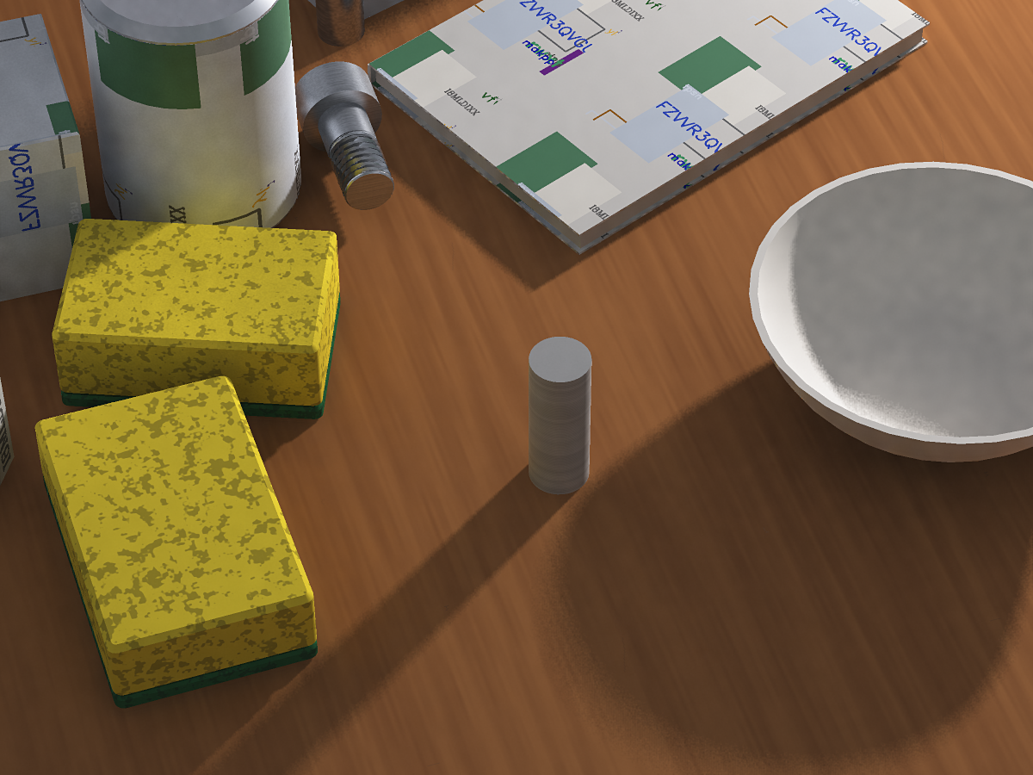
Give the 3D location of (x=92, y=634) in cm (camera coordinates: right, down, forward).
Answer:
(-14.1, 8.2, 107.0)

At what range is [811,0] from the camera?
1275 mm

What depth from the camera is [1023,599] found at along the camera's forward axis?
1.081 m

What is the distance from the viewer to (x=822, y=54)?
1253mm

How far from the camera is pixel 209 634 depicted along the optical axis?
1037 millimetres

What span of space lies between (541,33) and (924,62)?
0.151 meters

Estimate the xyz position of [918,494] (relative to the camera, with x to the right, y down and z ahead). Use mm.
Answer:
(140, 37, 1113)

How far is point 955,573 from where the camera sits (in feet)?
3.573

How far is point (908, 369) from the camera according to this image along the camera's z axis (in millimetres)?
1148

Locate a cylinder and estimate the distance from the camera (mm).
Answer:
[559, 414], 1083 mm

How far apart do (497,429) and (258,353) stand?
8.9 cm

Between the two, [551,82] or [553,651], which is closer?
[553,651]

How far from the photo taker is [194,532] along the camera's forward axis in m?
1.060

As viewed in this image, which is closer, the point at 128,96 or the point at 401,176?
the point at 128,96

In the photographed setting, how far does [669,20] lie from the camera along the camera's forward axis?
126.7cm

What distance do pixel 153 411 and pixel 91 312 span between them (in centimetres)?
4.9

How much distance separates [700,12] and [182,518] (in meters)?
0.336

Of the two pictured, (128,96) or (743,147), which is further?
(743,147)
